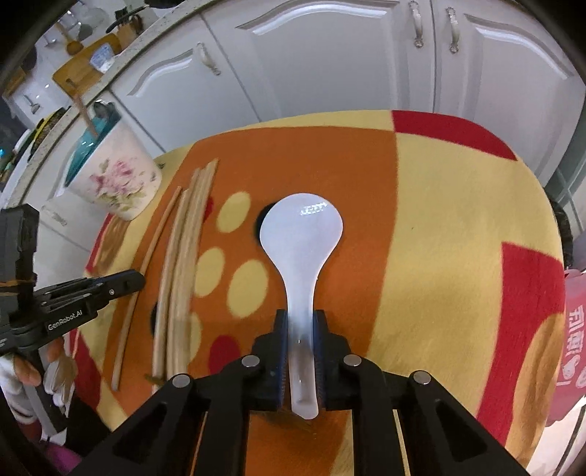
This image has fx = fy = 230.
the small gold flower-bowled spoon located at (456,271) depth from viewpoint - No small gold flower-bowled spoon in view.
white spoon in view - Yes.
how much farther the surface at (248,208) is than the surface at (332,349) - 9.7cm.
